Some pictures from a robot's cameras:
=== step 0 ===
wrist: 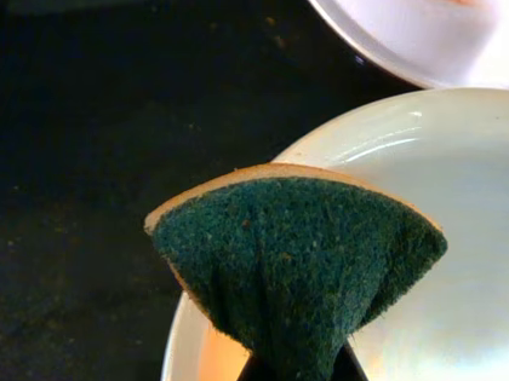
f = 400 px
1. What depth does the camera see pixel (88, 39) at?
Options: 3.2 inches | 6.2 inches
6.2 inches
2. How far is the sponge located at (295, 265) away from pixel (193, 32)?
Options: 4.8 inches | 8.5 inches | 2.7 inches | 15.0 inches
4.8 inches
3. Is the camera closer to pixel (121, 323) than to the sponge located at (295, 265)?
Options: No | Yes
No
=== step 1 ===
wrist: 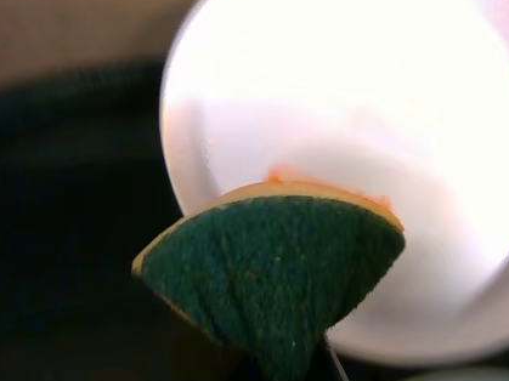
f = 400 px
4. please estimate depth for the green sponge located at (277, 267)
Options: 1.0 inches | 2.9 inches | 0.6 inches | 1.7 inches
2.9 inches
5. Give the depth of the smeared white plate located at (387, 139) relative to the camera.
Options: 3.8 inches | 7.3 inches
7.3 inches
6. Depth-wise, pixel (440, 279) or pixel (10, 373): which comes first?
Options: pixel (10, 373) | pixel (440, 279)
pixel (10, 373)
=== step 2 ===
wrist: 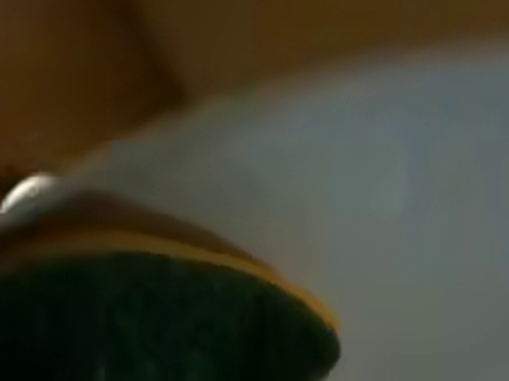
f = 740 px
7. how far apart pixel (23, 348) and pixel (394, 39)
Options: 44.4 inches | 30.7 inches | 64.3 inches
30.7 inches
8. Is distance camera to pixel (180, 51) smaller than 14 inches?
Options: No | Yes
No
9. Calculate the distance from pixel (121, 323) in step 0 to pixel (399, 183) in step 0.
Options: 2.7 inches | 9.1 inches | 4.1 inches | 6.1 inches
4.1 inches
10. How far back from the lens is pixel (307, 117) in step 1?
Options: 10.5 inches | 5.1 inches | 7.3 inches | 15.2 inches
7.3 inches
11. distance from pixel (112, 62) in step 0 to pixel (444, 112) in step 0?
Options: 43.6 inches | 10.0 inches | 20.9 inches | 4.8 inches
4.8 inches
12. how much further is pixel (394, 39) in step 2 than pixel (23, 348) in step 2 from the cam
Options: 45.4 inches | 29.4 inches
29.4 inches
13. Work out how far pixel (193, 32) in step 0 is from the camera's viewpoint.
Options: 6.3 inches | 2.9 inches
6.3 inches
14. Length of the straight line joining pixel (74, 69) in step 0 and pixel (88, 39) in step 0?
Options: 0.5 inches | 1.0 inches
0.5 inches
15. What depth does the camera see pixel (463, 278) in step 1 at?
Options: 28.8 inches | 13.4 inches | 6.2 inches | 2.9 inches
6.2 inches
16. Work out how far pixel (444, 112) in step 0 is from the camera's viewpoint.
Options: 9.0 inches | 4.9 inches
4.9 inches
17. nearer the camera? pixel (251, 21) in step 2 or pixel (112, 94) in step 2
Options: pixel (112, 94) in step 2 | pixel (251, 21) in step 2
pixel (112, 94) in step 2
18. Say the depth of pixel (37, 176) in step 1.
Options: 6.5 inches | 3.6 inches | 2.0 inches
6.5 inches
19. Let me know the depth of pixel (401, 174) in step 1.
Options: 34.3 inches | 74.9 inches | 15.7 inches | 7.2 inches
7.2 inches
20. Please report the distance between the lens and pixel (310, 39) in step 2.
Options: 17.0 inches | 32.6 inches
32.6 inches
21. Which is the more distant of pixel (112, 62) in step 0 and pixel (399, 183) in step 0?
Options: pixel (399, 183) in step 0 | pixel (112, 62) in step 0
pixel (112, 62) in step 0
